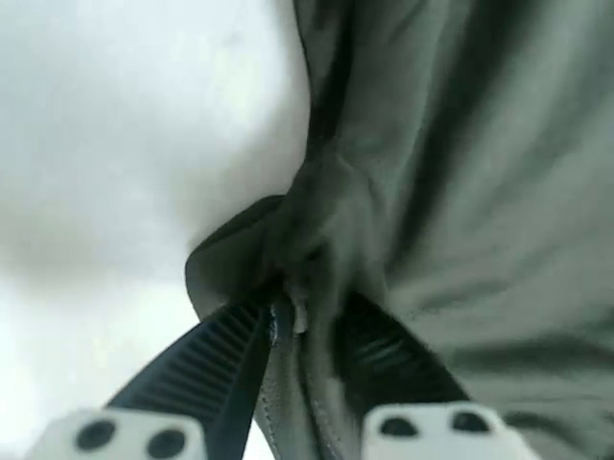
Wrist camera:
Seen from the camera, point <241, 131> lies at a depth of 11 centimetres.
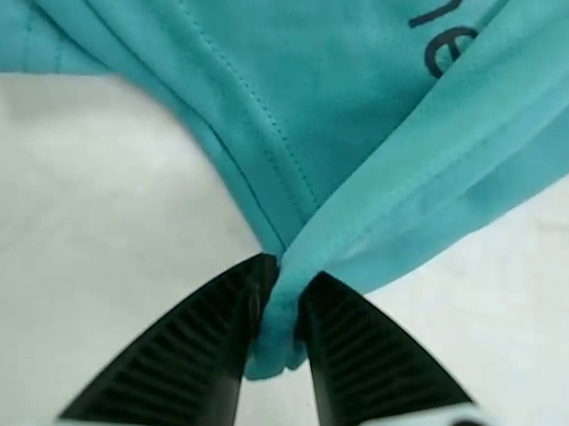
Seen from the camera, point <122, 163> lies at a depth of 16 centimetres.
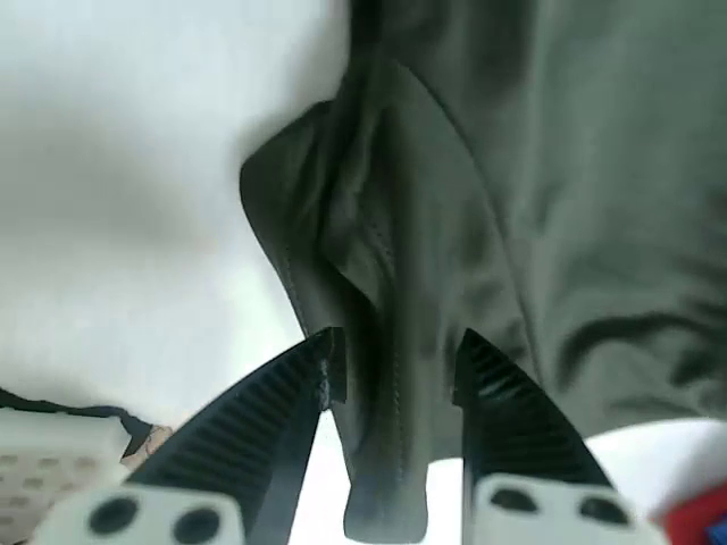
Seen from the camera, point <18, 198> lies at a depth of 14 centimetres.
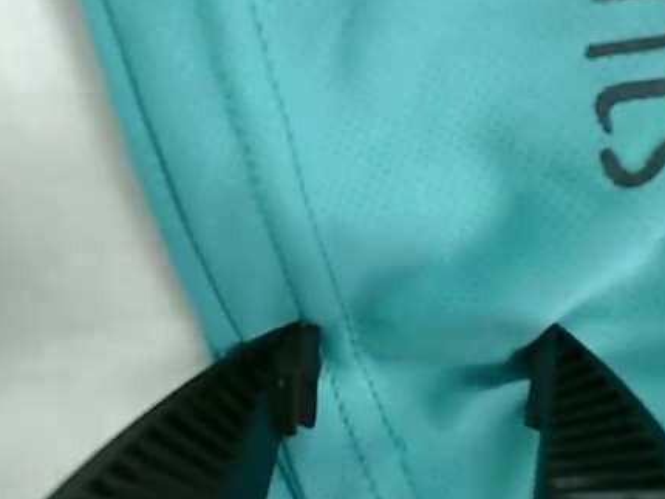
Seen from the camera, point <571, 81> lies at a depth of 12 centimetres.
